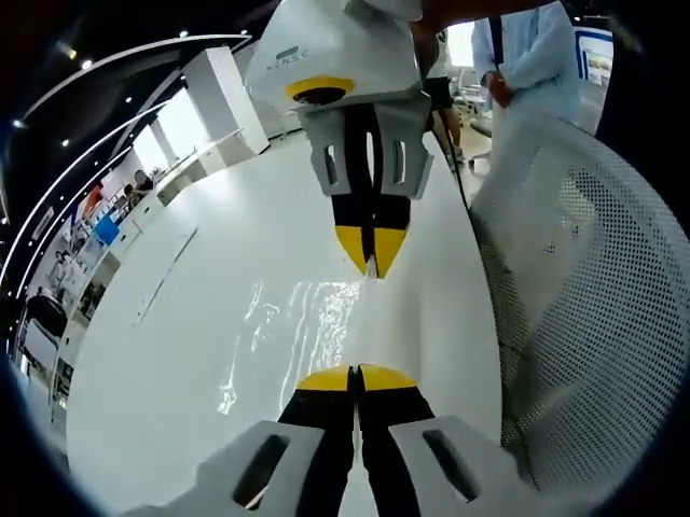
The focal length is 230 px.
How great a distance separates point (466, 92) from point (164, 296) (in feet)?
12.86

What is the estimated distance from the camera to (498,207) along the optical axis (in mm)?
229

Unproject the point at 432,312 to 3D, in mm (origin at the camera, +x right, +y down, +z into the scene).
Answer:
(76, 51, 196)

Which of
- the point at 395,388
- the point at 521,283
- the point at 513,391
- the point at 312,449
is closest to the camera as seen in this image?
the point at 312,449

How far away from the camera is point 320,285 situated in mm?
255

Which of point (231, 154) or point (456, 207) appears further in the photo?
point (231, 154)

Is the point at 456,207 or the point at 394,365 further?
the point at 456,207

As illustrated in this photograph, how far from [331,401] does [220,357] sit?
0.693 ft

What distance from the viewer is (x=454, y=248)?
239 mm

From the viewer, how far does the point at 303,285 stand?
262 mm

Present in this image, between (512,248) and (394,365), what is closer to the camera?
(394,365)

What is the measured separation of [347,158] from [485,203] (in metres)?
0.21

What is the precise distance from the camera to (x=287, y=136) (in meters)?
4.16

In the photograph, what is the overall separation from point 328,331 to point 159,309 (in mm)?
360

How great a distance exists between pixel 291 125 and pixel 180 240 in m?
4.58

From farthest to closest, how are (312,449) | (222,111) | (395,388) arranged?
(222,111) > (395,388) > (312,449)

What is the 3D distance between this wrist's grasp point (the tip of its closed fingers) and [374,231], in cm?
7.8

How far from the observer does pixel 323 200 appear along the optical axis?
382 millimetres

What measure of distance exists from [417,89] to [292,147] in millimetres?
728

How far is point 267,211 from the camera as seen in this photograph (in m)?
0.42

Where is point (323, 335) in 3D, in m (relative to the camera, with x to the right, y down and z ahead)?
(-0.025, 0.075, 0.211)

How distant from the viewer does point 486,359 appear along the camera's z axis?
150 mm

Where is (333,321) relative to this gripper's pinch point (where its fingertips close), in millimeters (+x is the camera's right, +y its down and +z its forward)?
(-14, 13, 95)

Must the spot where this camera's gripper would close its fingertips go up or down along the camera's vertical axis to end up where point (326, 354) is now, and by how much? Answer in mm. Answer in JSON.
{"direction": "down", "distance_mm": 39}

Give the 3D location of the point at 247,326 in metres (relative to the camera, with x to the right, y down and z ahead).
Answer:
(-0.121, 0.081, 0.240)

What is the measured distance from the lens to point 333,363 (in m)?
0.19

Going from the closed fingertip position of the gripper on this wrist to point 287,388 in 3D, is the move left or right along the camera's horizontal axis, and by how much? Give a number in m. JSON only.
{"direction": "left", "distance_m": 0.055}
